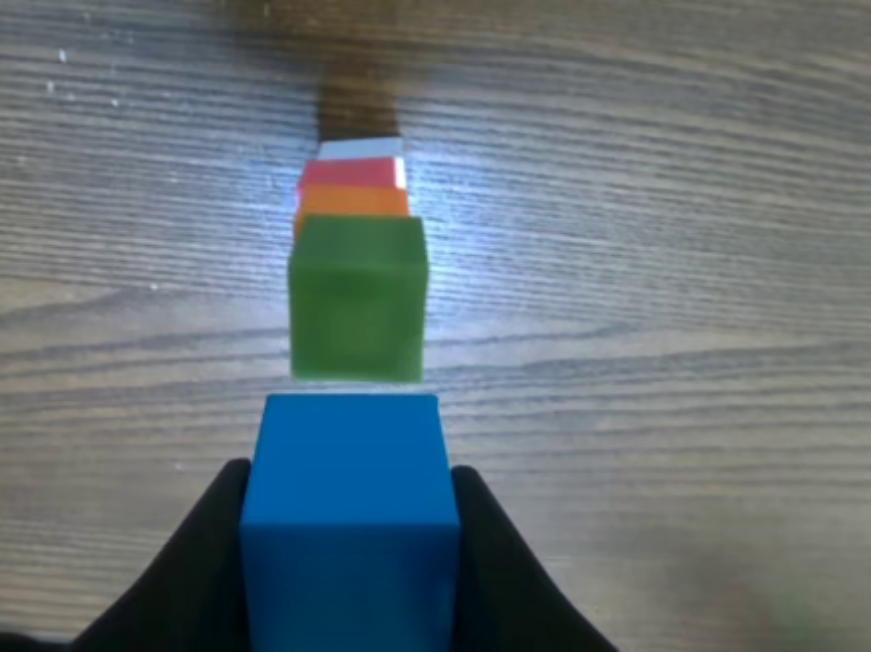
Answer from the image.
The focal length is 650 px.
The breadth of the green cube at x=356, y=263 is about 2.6 centimeters.
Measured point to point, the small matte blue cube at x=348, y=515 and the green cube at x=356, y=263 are 5.7 centimeters apart.
